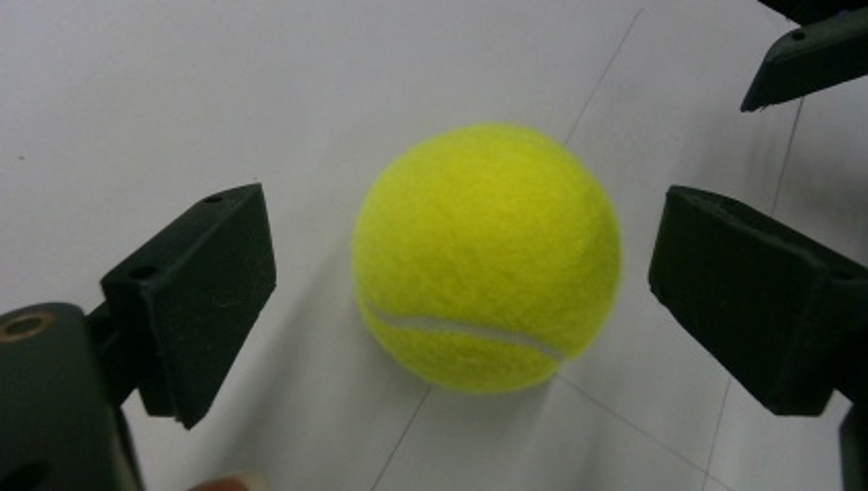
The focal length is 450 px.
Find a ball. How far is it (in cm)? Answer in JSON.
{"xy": [488, 254], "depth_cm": 8.4}
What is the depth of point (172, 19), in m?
0.16
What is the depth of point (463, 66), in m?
0.18
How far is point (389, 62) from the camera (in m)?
0.17
